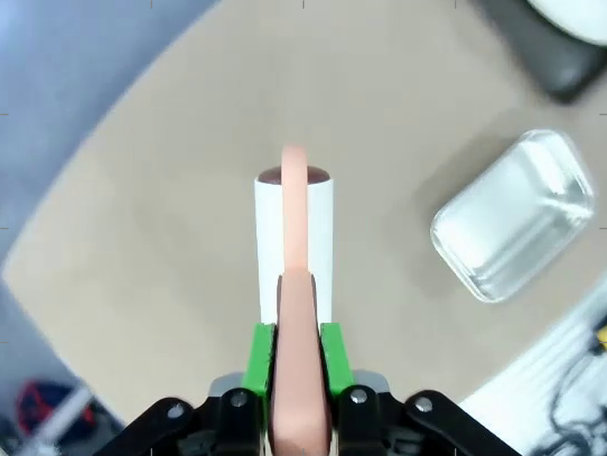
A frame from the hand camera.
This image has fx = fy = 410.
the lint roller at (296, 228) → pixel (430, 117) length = 327 millimeters
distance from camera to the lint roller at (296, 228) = 179 millimeters
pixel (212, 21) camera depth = 436 millimeters
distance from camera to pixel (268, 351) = 128 millimeters
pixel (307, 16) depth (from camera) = 429 millimeters
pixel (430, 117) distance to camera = 441 millimeters
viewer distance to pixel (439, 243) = 426 millimeters
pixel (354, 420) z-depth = 95 millimeters
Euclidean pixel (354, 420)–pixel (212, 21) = 467 millimeters
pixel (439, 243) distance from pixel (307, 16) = 299 millimeters
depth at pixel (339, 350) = 129 millimeters
